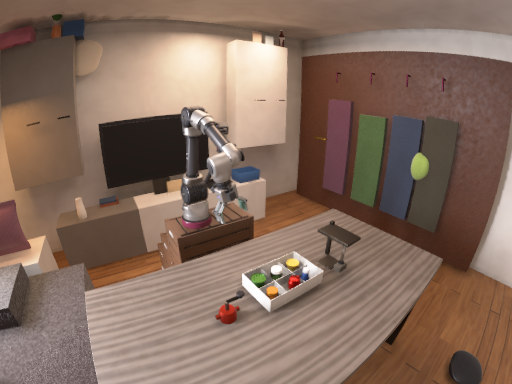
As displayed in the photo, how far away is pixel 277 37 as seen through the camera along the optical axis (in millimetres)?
3215

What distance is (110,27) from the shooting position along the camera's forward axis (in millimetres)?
1973

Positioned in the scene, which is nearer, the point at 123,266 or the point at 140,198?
the point at 123,266

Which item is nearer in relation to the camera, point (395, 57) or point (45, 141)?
point (45, 141)

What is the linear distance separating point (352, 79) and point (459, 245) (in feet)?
7.677

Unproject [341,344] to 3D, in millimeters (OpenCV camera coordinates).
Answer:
(305, 544, 734)

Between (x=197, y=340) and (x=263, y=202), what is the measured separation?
8.344 feet

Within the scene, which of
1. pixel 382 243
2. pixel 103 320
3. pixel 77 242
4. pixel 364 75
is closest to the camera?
pixel 103 320

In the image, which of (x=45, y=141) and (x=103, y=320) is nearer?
(x=103, y=320)

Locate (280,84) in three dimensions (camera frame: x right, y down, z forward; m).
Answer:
(0.327, -1.436, 3.094)

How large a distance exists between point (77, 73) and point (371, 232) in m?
2.959

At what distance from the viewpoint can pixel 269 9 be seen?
2175 mm

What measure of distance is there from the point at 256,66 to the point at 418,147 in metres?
2.111

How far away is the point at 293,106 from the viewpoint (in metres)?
3.798

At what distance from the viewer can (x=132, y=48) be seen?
221.5 cm

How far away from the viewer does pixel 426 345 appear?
131.3 cm

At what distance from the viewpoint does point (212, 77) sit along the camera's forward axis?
2.896 meters

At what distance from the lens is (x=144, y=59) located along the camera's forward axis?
2.342m

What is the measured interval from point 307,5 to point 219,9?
93.3cm

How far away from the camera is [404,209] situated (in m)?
2.484

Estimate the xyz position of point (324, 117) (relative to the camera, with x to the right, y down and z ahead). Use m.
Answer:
(0.958, -1.042, 3.275)

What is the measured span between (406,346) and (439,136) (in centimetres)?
195.4

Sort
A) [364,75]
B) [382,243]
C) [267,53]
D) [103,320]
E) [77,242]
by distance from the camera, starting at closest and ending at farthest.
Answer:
1. [103,320]
2. [382,243]
3. [77,242]
4. [364,75]
5. [267,53]
